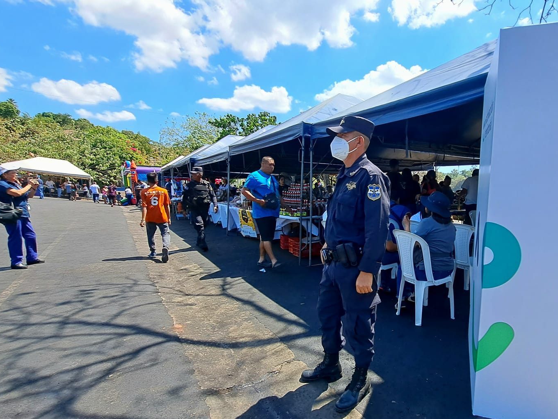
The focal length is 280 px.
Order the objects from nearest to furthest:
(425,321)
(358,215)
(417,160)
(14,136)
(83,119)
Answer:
(358,215)
(425,321)
(417,160)
(14,136)
(83,119)

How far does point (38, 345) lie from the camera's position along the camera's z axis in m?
2.65

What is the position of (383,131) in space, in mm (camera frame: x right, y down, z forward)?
(2089, -1557, 5609)

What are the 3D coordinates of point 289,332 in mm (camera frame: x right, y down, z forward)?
(107, 1248, 2870)

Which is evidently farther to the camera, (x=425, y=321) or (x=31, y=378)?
(x=425, y=321)

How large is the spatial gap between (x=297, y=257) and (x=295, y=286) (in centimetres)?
152

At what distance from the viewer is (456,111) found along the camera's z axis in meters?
4.41

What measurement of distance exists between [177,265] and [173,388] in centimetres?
349

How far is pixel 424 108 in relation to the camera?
3.10 m

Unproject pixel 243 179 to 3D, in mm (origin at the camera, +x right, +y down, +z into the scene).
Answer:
(-2073, -1769, 16668)

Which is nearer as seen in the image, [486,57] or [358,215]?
[358,215]

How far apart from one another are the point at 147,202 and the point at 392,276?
4445mm

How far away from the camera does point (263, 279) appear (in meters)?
4.42

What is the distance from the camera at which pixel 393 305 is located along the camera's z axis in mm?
3417

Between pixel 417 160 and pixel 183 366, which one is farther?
pixel 417 160

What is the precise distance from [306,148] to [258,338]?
16.6 ft

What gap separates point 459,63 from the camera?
12.1 feet

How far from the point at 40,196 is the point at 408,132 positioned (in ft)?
93.7

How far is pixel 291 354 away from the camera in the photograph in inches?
98.6

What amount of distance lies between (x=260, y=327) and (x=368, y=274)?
1.72 m

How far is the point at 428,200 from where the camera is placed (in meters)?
2.92

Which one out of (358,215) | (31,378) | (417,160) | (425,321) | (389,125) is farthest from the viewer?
(417,160)

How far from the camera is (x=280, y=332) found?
2897 mm
